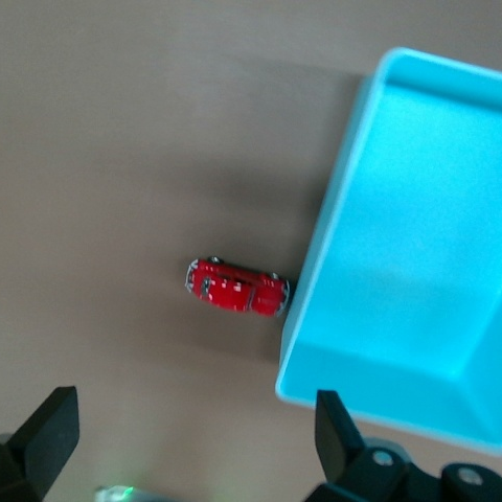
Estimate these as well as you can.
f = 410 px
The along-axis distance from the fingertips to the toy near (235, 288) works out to 26.7 cm.
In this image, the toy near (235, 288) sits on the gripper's right.
